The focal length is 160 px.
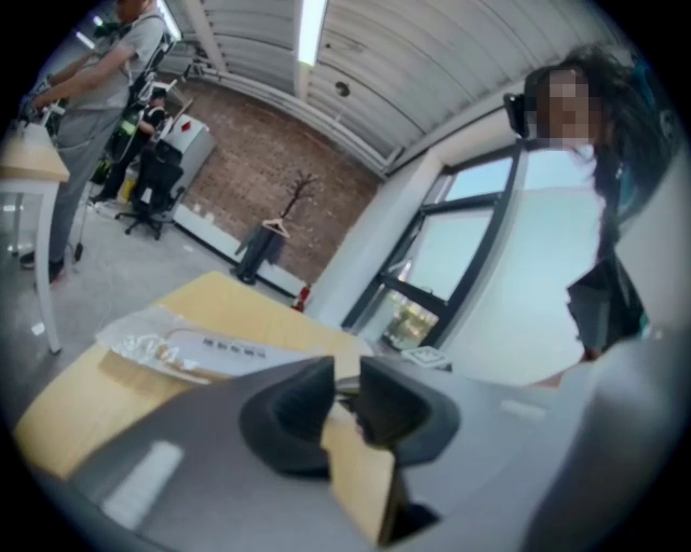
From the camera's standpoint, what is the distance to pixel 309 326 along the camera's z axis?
50.5 centimetres

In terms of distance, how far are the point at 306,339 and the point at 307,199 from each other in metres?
2.44

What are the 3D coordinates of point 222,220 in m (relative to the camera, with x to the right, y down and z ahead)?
(-1.936, -0.879, 2.108)

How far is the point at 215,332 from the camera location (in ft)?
0.78

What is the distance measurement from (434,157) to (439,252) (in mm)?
1255

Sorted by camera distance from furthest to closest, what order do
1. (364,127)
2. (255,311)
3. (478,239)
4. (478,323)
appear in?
(364,127)
(478,239)
(478,323)
(255,311)

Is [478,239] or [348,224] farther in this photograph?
[348,224]

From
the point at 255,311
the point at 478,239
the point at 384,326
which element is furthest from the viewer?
the point at 384,326

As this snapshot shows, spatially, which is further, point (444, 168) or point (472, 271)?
point (444, 168)

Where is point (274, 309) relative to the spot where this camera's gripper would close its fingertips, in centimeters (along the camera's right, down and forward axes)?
(-22.8, 5.0, 35.8)

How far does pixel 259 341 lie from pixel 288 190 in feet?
8.42

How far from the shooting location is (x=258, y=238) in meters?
2.05

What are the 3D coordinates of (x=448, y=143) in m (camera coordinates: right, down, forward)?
(1.078, -1.410, 1.265)

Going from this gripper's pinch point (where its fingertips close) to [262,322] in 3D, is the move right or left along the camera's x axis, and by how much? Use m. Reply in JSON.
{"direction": "left", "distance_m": 0.216}

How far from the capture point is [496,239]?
2.293ft

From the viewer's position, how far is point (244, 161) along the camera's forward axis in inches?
77.94

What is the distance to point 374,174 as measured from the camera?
99.60 inches

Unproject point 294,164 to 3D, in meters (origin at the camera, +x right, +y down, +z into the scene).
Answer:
(-0.827, -1.771, 2.196)

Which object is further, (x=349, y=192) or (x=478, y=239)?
(x=349, y=192)

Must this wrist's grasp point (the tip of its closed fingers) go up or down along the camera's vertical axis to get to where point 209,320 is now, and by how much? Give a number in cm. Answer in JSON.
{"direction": "down", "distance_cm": 3.3}

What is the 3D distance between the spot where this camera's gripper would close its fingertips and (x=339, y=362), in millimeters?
349

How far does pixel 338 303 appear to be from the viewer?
1594 mm

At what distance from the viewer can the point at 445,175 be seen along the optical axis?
61.54 inches

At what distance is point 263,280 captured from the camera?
96.21 inches

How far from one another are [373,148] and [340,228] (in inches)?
61.10

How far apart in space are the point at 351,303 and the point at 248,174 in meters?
2.48

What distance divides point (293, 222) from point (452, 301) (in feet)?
7.72
